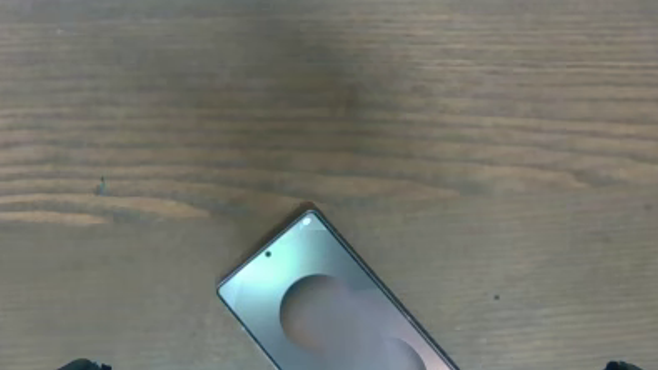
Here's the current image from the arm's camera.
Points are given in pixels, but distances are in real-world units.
[INFO] point (502, 125) / point (475, 189) distance: 2.0 inches
[INFO] point (74, 257) / point (357, 334) distance: 6.9 inches
[INFO] point (492, 310) observed depth: 12.9 inches
[INFO] depth reading for point (502, 125): 14.3 inches
